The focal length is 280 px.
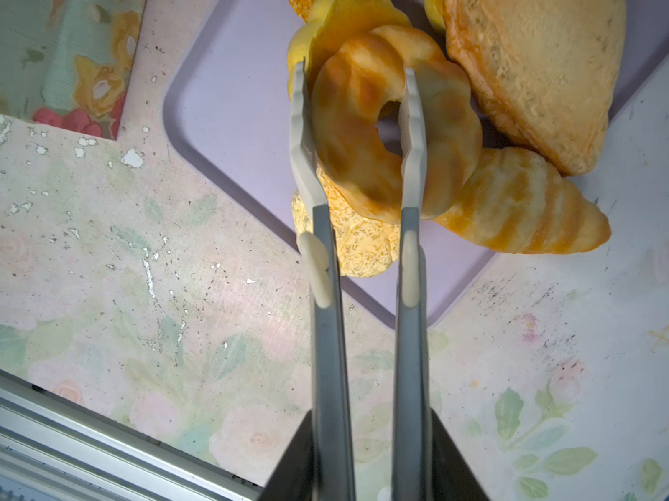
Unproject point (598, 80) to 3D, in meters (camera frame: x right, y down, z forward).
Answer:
(0.168, -0.102, 0.165)

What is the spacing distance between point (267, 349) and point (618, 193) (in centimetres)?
32.9

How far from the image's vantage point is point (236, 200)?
23.5cm

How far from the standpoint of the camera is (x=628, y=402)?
23.7 centimetres

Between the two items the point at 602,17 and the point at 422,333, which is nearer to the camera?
the point at 422,333

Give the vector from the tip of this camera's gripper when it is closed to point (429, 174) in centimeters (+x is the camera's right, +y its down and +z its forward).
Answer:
(4.5, -9.5, 6.6)

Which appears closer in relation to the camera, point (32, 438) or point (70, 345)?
point (70, 345)

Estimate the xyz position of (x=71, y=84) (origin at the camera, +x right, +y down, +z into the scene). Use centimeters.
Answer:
(-16.3, -9.8, 20.4)

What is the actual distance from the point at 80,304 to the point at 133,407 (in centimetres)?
10.2

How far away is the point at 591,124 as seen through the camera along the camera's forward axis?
0.17 m

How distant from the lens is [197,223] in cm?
25.4

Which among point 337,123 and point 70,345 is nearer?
point 337,123

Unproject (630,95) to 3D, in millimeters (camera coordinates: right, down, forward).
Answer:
(229, -113, 198)

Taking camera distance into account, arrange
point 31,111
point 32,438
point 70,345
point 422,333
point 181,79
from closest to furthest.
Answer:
point 422,333 < point 31,111 < point 181,79 < point 70,345 < point 32,438

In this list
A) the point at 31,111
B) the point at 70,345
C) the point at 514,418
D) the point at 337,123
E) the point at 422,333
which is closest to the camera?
the point at 422,333

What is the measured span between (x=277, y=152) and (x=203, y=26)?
0.09 m

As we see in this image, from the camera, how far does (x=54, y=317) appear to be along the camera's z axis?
283mm

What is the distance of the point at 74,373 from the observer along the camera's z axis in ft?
0.96

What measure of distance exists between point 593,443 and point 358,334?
26.2cm

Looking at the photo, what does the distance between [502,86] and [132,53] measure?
0.26m

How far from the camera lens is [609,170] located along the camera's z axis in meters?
0.21

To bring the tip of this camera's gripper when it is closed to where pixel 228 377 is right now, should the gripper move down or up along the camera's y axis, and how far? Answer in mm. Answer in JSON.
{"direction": "down", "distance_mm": 58}

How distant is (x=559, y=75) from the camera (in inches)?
6.41

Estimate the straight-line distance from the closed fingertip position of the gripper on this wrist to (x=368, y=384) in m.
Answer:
0.18

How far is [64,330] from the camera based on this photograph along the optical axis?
0.28m

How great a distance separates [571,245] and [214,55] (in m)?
0.29

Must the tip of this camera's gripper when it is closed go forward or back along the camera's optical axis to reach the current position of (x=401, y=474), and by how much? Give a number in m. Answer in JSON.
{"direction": "back", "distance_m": 0.029}
